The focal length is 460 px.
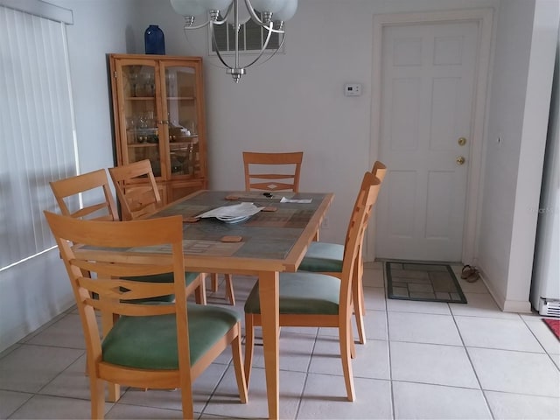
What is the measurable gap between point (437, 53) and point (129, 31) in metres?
2.47

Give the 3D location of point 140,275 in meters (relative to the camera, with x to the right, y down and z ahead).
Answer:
(-0.44, 0.21, 1.44)

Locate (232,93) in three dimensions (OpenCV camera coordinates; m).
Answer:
(-0.40, -0.98, 3.83)

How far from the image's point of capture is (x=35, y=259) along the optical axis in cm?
277

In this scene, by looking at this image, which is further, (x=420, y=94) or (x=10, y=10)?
(x=420, y=94)

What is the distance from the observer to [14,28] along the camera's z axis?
8.38ft

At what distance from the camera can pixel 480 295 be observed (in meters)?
3.13

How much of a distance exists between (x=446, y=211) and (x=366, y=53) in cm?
143

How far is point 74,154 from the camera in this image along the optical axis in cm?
310

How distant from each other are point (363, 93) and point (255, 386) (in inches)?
94.6

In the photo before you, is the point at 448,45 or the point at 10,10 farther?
the point at 448,45

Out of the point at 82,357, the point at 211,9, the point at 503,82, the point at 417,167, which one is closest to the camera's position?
the point at 211,9

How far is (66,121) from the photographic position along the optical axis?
3010 mm

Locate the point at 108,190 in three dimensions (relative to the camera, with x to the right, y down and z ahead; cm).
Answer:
(-96, -11, 256)

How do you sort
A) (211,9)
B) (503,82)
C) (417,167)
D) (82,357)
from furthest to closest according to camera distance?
(417,167), (503,82), (82,357), (211,9)

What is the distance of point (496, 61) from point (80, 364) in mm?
3340

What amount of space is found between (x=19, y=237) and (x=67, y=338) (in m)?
0.65

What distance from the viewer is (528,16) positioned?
261cm

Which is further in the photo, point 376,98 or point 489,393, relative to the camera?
point 376,98

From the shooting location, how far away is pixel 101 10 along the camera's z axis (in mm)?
3320

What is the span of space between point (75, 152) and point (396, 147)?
95.8 inches

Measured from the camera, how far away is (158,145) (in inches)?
145

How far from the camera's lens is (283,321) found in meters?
1.95
